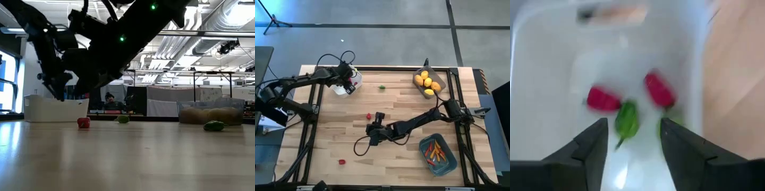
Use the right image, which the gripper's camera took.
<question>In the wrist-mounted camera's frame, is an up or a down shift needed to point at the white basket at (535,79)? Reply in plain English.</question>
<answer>In my own camera frame, to point at the white basket at (535,79) I have to go up.</answer>
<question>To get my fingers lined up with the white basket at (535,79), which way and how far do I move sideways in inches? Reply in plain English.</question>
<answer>The side-to-side move that centers the gripper on the white basket at (535,79) is 3.2 inches left.</answer>
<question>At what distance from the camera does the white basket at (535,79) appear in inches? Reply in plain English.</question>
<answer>The distance from the camera to the white basket at (535,79) is 5.6 inches.</answer>
